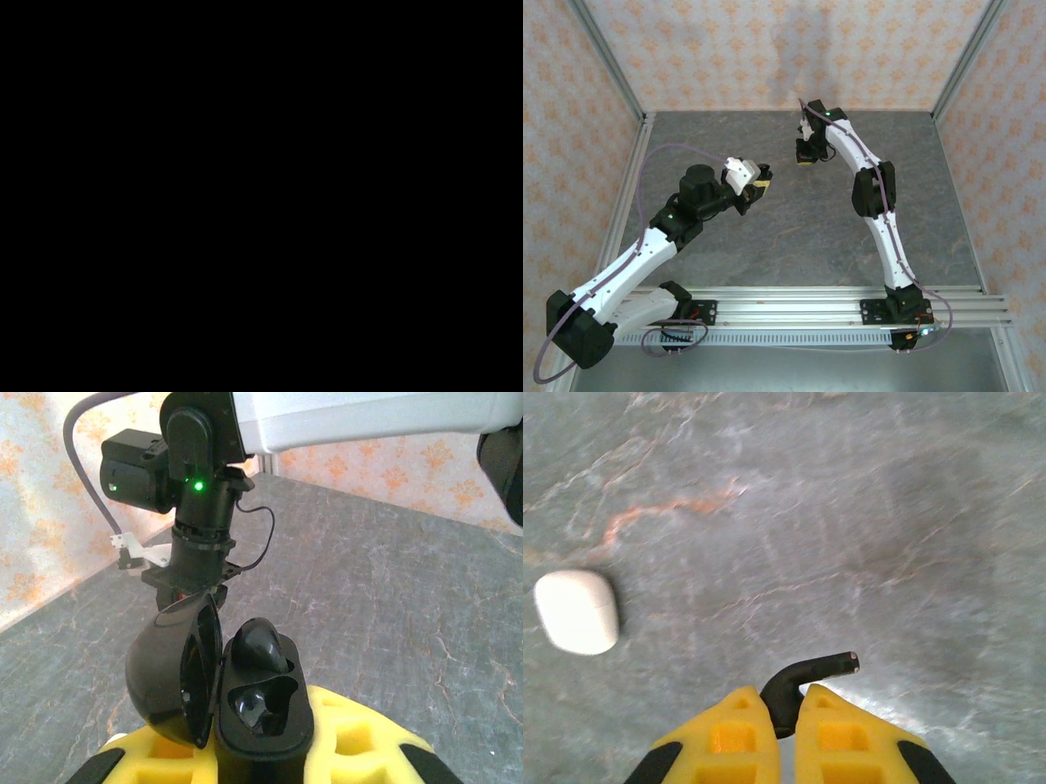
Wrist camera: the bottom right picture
0.3 meters: is the shut white pebble-shaped case at <576, 610> farther than that from the camera?
=> no
quick q: the spot at <815, 620> farther from cam than the spot at <543, 595>?
=> no
From the camera, how far is the spot at <981, 731>? (in metres) Leave out the unit.
=> 0.119
I need the actual distance from the shut white pebble-shaped case at <576, 610> to the spot at <815, 620>, not the on-screen one. (in metres) Leave out the unit.
=> 0.124
